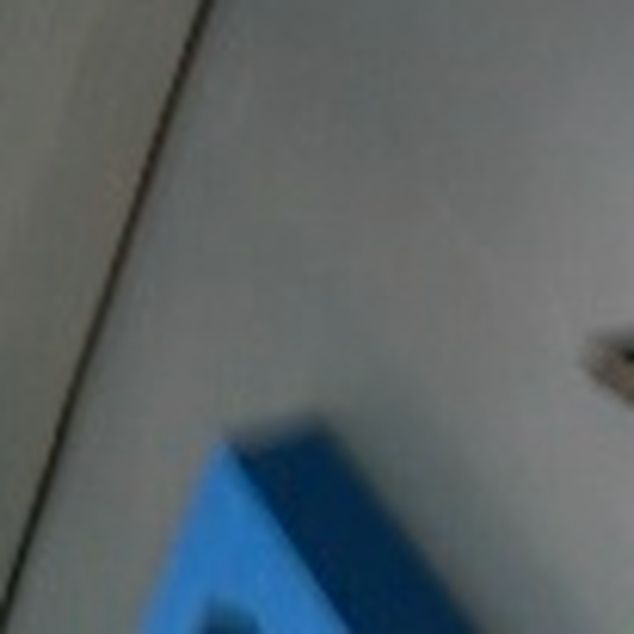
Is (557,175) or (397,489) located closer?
(557,175)

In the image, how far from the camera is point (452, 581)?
0.321 metres

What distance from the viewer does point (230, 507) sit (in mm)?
315

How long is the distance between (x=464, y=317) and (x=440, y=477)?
4.2 centimetres

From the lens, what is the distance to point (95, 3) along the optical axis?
0.376 m

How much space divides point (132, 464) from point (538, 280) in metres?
0.202

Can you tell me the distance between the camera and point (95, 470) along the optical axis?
44.1 centimetres

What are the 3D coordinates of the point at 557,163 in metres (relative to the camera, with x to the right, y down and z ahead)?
(0.074, -0.036, 0.290)

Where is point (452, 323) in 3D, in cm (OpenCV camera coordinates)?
(4.5, 0.1, 31.7)

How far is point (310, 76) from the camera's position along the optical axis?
353 mm

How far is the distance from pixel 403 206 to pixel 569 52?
71 mm

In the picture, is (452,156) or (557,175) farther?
(452,156)

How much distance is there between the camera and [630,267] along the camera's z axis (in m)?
0.276

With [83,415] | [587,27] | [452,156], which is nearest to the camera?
[587,27]

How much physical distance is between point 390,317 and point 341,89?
0.064m

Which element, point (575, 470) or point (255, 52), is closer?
point (575, 470)

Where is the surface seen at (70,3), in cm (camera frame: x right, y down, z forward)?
(-9.3, -9.0, 37.5)

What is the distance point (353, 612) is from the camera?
0.964 ft

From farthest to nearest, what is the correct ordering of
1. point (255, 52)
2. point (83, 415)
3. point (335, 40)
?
point (83, 415) → point (255, 52) → point (335, 40)

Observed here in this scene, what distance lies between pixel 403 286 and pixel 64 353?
173 millimetres

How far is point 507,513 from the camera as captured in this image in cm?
30.7

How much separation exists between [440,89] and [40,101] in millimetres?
166

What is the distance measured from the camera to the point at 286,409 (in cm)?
36.6
